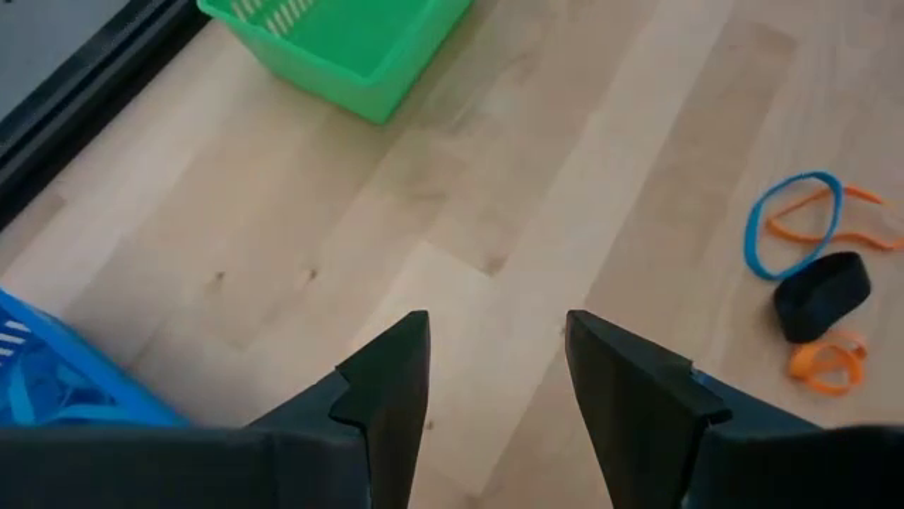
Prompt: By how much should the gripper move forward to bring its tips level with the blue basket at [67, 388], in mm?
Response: About 85 mm.

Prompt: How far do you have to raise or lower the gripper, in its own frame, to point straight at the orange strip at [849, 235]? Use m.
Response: For the arm to point straight at the orange strip at [849, 235], its up/down shift in the gripper's own frame is 0.020 m down.

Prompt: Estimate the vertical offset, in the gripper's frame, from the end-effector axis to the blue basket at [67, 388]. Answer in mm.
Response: The gripper's vertical error to the blue basket at [67, 388], expressed in its own frame, is 77 mm down.

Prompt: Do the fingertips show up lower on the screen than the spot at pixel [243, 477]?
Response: Nope.

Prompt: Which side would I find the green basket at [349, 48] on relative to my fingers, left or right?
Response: Left, judging by the image.

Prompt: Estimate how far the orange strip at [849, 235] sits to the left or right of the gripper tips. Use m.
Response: 0.215 m right.

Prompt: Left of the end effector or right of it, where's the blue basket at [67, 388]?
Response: Left!

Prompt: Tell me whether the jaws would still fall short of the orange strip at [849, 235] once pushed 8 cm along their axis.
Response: yep

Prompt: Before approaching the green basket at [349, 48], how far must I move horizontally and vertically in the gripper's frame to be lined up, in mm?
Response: It's 80 mm left and 83 mm up in the gripper's frame.

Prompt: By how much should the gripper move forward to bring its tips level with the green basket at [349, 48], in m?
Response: 0.229 m along the approach axis.

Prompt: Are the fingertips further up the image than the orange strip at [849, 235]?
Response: Nope.

